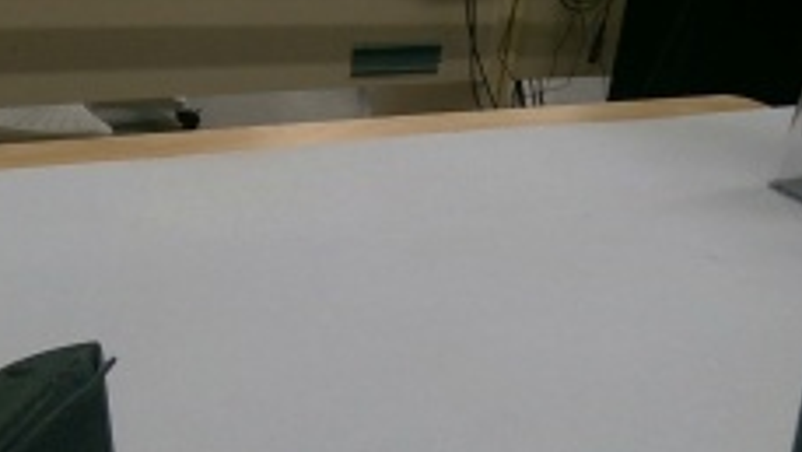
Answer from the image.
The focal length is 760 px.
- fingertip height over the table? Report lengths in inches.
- 3.8 in
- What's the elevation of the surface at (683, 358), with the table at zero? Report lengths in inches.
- 0.0 in
